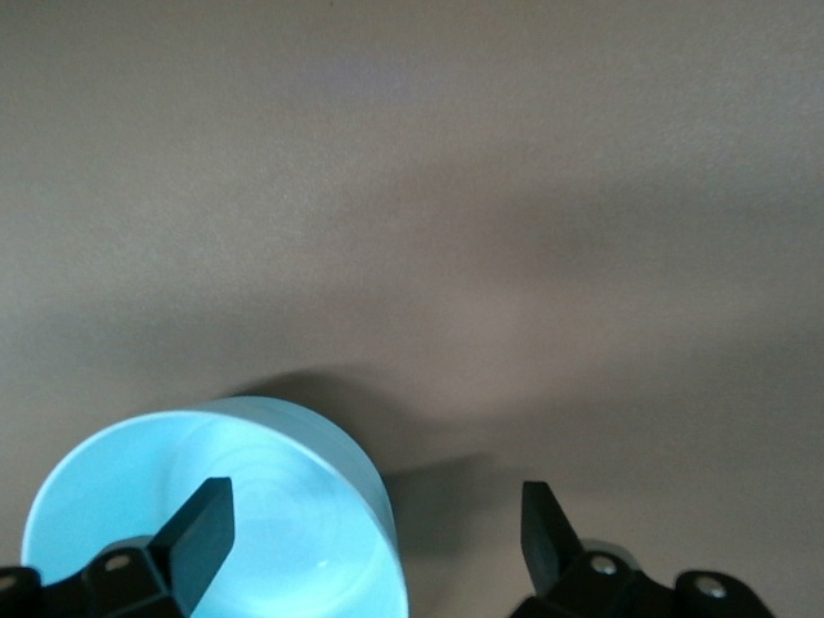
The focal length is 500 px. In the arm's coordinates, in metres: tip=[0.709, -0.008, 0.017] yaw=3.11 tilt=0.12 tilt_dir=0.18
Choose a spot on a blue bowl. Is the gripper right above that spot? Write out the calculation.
Blue bowl: pixel (313, 554)
Where the gripper would land: (382, 492)
Offset right in the picture: about -0.031 m
Offset up in the picture: about -0.035 m
Picture right, in the arm's axes = (cos(yaw), sin(yaw)) = (cos(3.11), sin(3.11)) = (-1.000, 0.032)
Picture up, in the arm's axes = (-sin(yaw), cos(yaw)) = (-0.032, -1.000)
Move = offset right * picture right + offset up * picture up = -0.031 * (-1.000, 0.032) + (-0.035) * (-0.032, -1.000) = (0.032, 0.034) m
Target = tip + move = (0.709, -0.008) + (0.032, 0.034) = (0.741, 0.026) m
Length of the move = sqrt(0.032^2 + 0.034^2) = 0.047 m
Lined up (within 0.02 m)? 0.047 >= 0.02, so no
